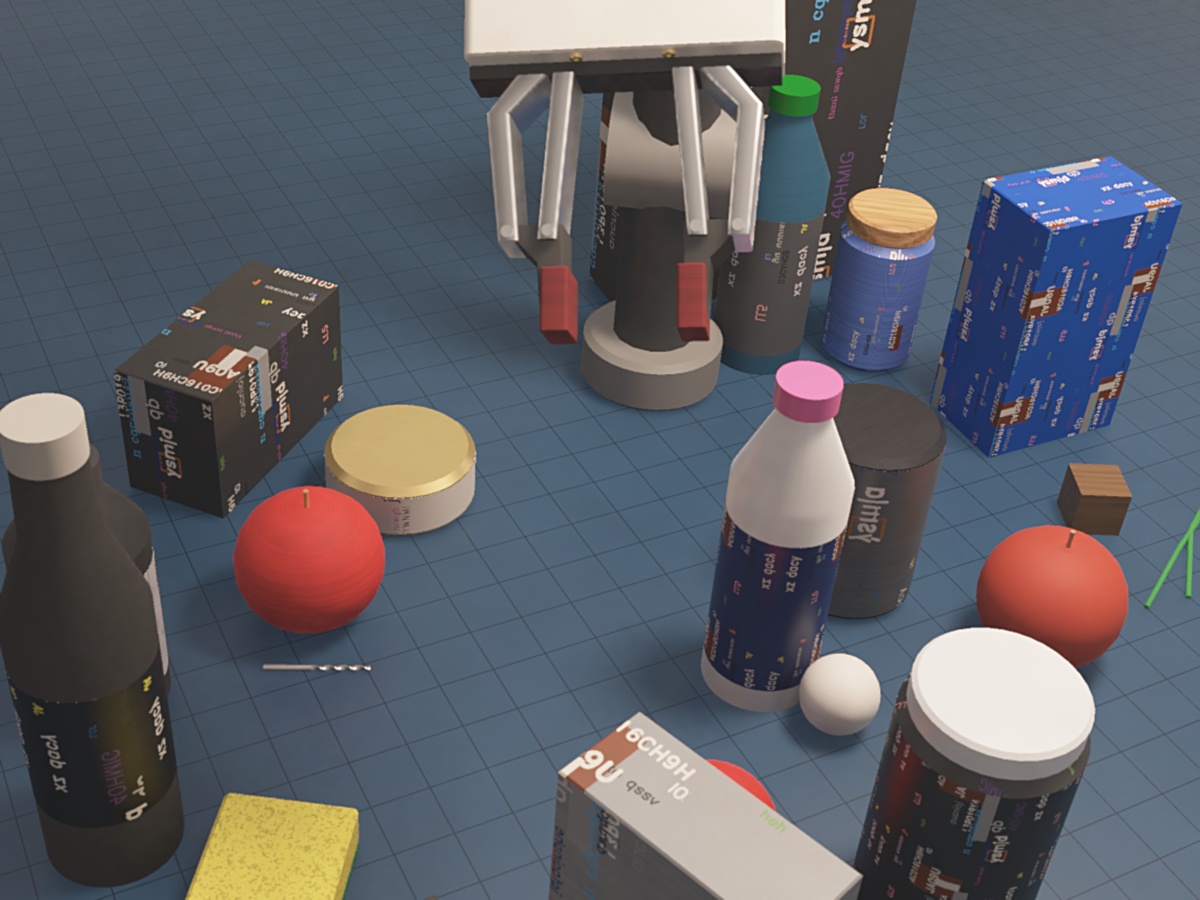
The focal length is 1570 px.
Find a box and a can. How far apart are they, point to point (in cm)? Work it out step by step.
Box: pixel (1051, 302), depth ≈ 91.4 cm
Can: pixel (403, 467), depth ≈ 87.2 cm
Offset across the image ≈ 38.4 cm
Depth offset = 91.4 - 87.2 = 4.2 cm
Total distance = √(offset across the image² + depth offset²) = √(38.4² + 4.2²) = 38.6 cm
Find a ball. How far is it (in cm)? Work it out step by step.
Pixel: (839, 694)
Edges: (799, 695), (879, 695)
Size in pixels = 879 - 799 = 80 px
True size ≈ 3.9 cm
Depth = focal length × true size / size in pixels = 1570 × 3.9 / 80 = 76.5 cm
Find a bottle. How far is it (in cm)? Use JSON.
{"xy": [83, 661], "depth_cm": 60.0}
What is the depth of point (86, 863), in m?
0.671
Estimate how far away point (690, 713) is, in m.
0.787
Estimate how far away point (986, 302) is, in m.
0.943
